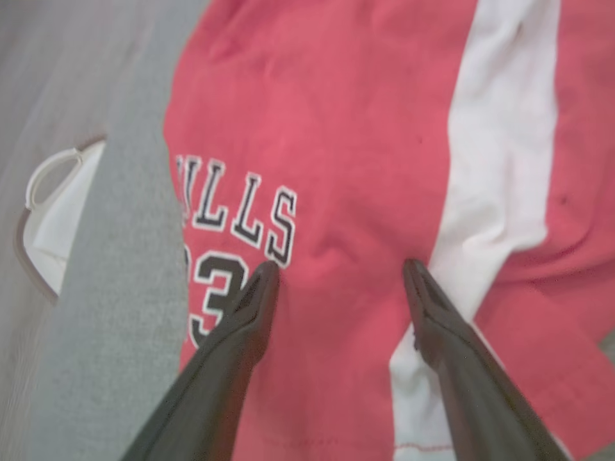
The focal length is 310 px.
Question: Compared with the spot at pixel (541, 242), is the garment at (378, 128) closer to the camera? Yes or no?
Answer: No.

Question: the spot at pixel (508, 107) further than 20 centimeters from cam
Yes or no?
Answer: No.

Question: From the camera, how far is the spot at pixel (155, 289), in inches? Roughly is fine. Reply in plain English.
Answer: The spot at pixel (155, 289) sits 6 inches from the camera.

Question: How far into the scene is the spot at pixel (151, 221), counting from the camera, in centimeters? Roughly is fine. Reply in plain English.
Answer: In this image, the depth of the spot at pixel (151, 221) is roughly 17 centimeters.

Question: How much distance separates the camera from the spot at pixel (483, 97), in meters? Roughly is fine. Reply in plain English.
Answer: From the viewpoint of this photo, the spot at pixel (483, 97) is 0.11 meters away.

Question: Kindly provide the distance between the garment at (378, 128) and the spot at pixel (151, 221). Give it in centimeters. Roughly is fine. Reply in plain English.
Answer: In the real scene, the garment at (378, 128) and the spot at pixel (151, 221) are separated by 12 centimeters, point to point.

